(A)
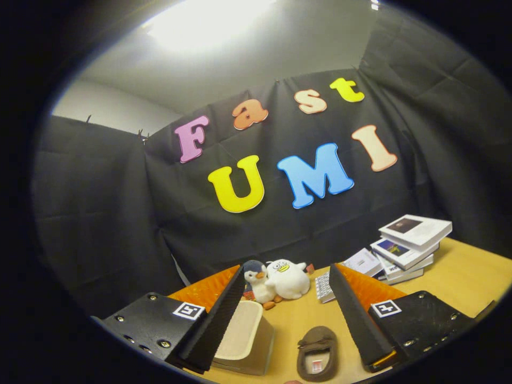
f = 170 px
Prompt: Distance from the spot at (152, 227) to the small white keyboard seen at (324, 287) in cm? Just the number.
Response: 107.7

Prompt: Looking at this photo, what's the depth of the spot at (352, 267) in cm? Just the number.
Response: 48.1

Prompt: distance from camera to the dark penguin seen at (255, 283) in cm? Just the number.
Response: 56.7

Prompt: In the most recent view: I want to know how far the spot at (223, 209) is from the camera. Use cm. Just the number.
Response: 102.4

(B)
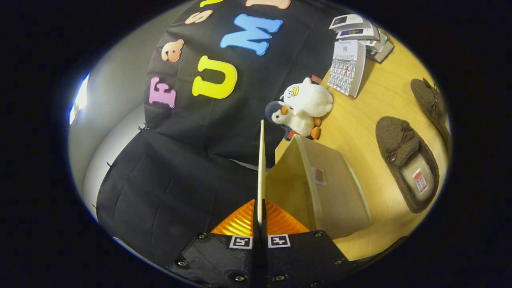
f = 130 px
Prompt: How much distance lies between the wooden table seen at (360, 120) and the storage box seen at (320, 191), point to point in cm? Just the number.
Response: 27.9

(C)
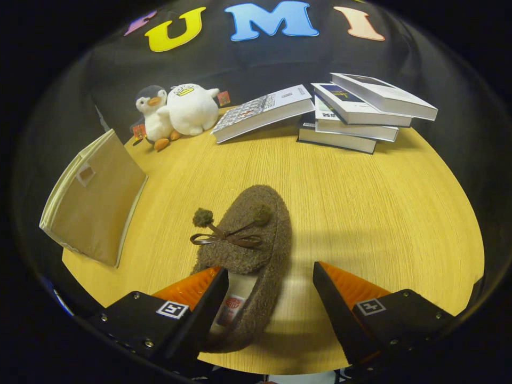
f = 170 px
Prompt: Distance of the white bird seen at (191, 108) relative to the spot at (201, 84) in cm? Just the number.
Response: 36.8

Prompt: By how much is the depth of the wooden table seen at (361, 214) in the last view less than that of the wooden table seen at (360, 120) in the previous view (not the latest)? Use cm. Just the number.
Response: 6.7

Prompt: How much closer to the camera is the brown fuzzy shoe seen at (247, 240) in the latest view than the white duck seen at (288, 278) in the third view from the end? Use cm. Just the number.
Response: 38.6

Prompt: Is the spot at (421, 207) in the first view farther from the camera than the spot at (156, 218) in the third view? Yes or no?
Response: Yes

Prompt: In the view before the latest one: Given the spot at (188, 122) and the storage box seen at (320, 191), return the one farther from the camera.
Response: spot at (188, 122)

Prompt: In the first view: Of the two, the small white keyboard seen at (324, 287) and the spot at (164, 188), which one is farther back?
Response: spot at (164, 188)

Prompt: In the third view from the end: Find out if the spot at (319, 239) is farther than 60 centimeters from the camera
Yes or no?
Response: Yes

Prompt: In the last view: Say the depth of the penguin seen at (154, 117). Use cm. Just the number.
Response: 41.6

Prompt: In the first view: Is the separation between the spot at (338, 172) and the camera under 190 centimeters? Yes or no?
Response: Yes

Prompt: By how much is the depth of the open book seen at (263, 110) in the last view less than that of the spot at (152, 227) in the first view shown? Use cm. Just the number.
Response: 68.0

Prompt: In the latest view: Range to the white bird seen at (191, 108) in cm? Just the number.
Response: 41.5

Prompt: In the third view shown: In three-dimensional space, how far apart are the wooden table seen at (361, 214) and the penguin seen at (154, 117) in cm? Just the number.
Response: 58.1

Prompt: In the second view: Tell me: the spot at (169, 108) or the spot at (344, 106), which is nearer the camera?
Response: spot at (344, 106)

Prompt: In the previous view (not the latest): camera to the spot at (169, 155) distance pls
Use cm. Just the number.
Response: 89.6

